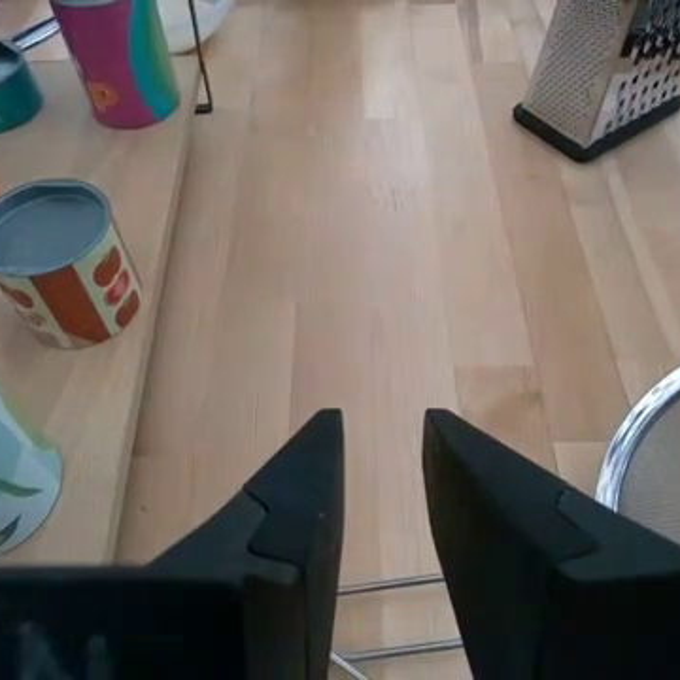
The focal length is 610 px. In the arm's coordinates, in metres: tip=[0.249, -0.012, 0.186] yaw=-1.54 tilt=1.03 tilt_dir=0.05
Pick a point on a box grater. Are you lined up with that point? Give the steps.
Box grater: at (622, 44)
Where the gripper would land if it went straight down: (370, 661)
Offset right in the image ≈ 0.173 m
Offset up in the image ≈ 0.337 m
Image right, in the arm's axes = (cos(yaw), sin(yaw)) = (cos(-1.54), sin(-1.54)) = (0.031, -1.000)
Image up, in the arm's axes = (-sin(yaw), cos(yaw)) = (1.000, 0.031)
Move = offset right × image right + offset up × image up = 0.173 × (0.031, -1.000) + 0.337 × (1.000, 0.031) = (0.342, -0.163) m
Target = tip + move = (0.249, -0.012) + (0.342, -0.163) = (0.591, -0.175) m
Length of the move = √(0.342² + (-0.163)²) = 0.379 m
Lined up (within 0.02 m)? 0.379 ≥ 0.02, so no
